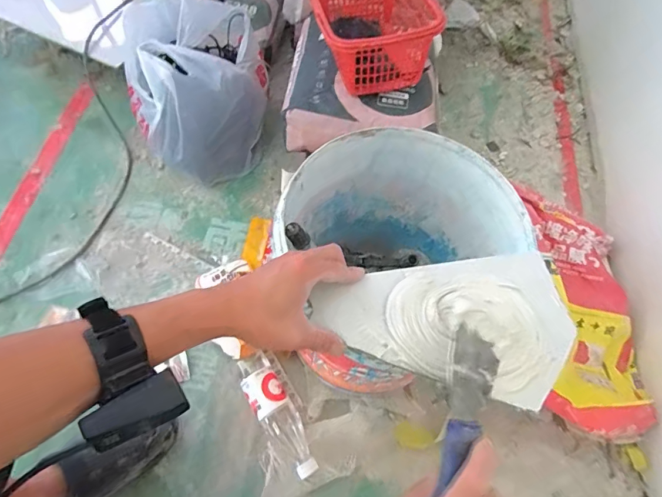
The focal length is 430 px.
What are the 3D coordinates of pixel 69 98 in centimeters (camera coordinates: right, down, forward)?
(-60.1, -34.5, 97.8)

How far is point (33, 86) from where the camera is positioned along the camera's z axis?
1.033 metres

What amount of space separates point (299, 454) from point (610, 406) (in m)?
0.500

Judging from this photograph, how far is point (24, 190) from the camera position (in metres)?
0.894

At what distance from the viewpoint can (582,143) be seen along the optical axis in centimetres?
105.5

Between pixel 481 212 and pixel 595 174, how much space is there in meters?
0.569

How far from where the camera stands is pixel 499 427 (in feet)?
2.408

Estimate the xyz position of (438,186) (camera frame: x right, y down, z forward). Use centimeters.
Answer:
(16.3, -9.5, 65.4)

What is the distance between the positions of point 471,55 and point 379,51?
61.2cm

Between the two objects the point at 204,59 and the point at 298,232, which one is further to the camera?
the point at 204,59

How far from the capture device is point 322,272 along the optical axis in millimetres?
401

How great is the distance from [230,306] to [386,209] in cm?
43.3

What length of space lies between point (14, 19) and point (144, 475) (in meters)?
1.067

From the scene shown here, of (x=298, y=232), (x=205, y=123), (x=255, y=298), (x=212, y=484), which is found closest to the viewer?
(x=255, y=298)

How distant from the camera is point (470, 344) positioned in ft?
1.219

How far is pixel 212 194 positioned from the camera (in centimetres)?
91.4

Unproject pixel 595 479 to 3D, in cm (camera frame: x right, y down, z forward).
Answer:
(42.8, 37.2, 70.4)

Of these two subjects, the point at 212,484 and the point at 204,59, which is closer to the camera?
the point at 212,484

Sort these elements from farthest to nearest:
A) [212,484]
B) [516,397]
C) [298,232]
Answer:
[212,484] > [298,232] > [516,397]

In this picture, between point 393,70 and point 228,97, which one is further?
point 228,97

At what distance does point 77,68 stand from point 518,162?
1080mm

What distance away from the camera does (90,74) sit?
1.007 meters

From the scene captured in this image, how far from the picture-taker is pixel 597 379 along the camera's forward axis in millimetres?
737
